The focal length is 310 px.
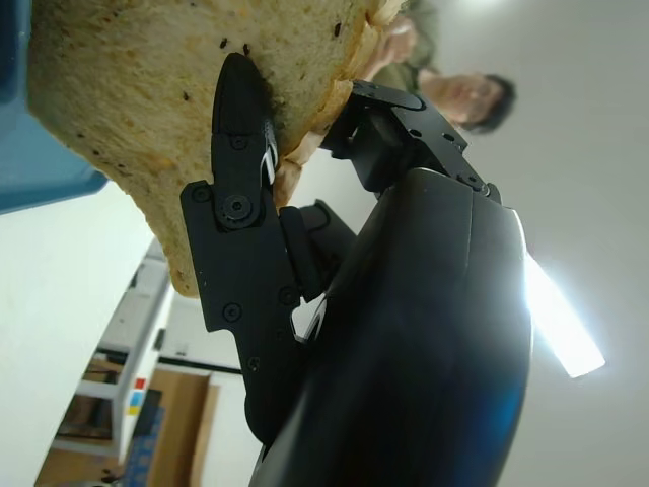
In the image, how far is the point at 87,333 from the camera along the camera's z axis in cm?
41.0

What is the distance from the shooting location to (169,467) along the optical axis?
99.55 inches

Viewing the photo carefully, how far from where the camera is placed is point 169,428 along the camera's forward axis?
2686mm

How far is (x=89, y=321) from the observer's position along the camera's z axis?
40.7 cm

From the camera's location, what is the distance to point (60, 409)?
15.03 inches

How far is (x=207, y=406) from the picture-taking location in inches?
117.46

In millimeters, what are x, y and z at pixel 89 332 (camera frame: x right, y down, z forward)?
(-311, 127, 417)

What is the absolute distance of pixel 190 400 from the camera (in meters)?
2.92

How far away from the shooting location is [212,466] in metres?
2.73

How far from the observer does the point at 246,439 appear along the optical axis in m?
3.02
